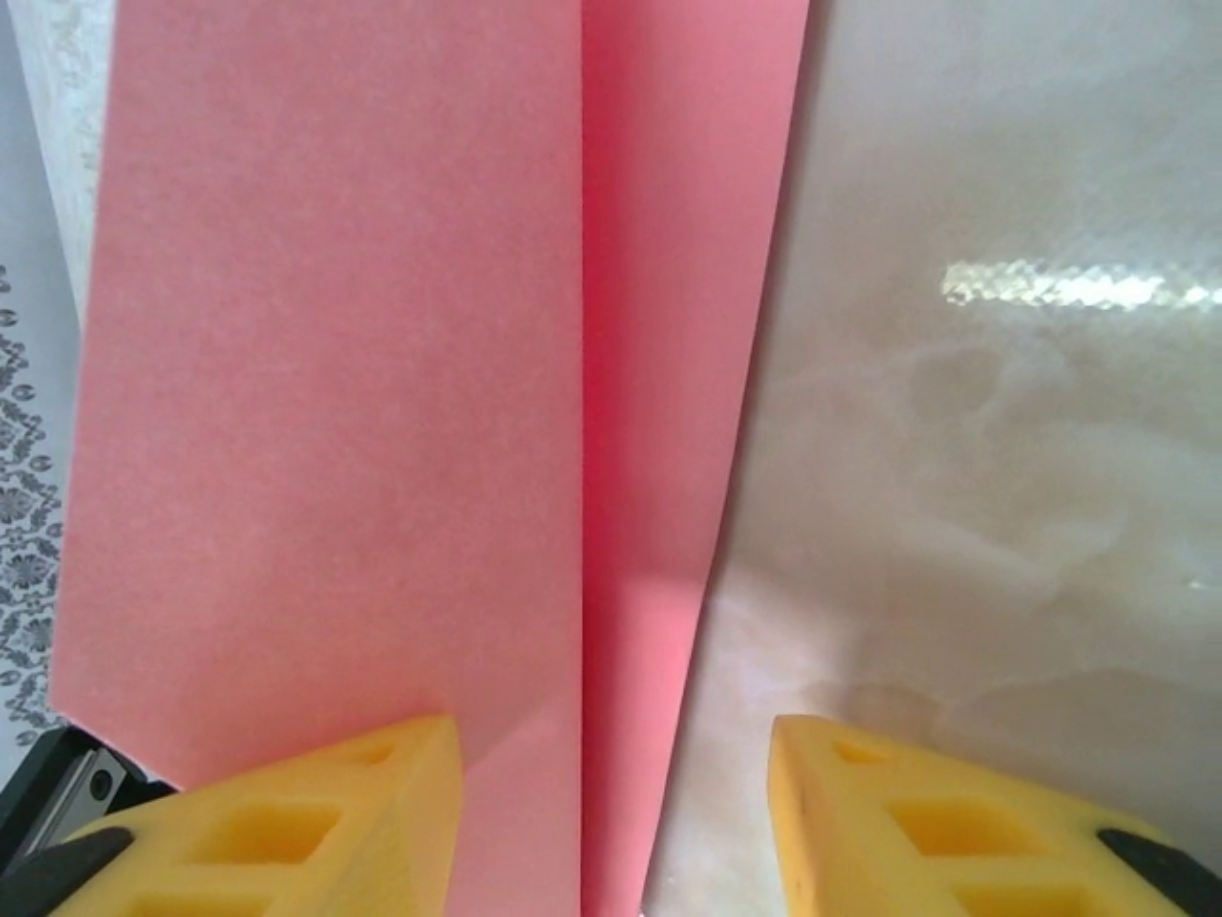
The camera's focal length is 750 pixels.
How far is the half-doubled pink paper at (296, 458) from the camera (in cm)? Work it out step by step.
True span ≈ 5.8 cm
Endpoints: (77, 458), (579, 458)
Span in the image = 579 − 77 = 502 px
Depth = focal length × true span / span in the image = 750 × 5.8 / 502 = 8.7 cm
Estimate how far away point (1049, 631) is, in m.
0.07
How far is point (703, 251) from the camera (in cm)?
9.8
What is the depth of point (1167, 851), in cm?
6.0
